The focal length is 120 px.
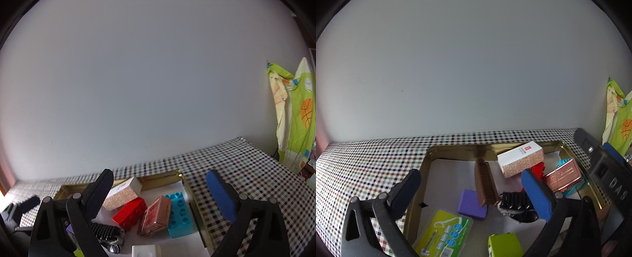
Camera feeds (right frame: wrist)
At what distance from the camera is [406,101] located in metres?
0.290

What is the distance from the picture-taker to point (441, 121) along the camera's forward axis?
0.330 m

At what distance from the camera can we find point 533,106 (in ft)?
1.027

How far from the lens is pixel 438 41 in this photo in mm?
211

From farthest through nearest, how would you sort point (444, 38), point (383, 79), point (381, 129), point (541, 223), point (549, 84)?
1. point (381, 129)
2. point (549, 84)
3. point (383, 79)
4. point (444, 38)
5. point (541, 223)

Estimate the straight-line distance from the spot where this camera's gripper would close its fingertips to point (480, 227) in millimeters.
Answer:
94

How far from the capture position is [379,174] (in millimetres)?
202

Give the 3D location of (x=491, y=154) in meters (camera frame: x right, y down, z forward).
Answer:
(0.043, 0.037, 0.232)

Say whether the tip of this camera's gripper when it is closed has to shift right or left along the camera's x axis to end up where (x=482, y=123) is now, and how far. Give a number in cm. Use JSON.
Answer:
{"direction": "right", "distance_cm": 3.6}

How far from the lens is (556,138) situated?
1.008ft

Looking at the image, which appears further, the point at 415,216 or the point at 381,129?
the point at 381,129

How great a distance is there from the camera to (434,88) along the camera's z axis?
27.8cm

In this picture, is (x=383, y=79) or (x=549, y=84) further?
(x=549, y=84)

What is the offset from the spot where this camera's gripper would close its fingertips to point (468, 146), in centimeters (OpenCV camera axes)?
(-0.3, -1.3, 10.1)

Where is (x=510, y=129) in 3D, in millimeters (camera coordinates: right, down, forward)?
(122, -16, 355)

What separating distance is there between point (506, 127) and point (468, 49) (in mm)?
242

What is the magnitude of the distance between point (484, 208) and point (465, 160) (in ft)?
0.358

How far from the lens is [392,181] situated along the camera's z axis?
0.193 meters

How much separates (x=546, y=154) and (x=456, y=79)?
10.84 inches

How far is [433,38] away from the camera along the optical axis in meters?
0.205

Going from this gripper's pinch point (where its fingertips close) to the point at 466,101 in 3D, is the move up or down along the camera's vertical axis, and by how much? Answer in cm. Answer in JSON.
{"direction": "up", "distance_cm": 12.1}

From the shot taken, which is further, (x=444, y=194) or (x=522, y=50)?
(x=522, y=50)

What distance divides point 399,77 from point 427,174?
252mm

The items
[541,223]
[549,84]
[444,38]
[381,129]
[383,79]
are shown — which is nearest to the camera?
[541,223]

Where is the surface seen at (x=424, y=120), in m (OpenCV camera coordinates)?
(-0.129, -0.041, 0.325)

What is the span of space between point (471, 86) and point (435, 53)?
0.123 metres

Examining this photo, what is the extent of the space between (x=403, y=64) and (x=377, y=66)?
92 mm
